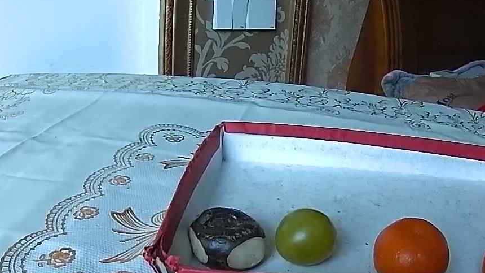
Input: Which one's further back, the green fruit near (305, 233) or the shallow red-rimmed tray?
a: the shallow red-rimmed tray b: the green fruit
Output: a
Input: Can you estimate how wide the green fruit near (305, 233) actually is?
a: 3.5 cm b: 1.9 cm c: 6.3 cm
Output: a
